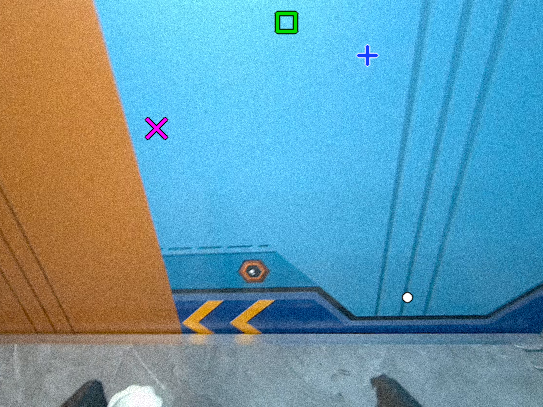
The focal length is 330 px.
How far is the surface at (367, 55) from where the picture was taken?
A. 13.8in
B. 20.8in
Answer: A
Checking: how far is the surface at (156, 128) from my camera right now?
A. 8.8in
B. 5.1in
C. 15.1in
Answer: C
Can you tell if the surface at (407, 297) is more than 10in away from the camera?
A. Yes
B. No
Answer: A
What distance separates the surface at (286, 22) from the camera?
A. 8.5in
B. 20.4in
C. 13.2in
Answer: C
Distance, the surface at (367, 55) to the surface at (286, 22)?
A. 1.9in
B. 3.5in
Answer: B
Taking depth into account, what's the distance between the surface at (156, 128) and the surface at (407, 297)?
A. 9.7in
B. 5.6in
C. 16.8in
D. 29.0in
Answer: C
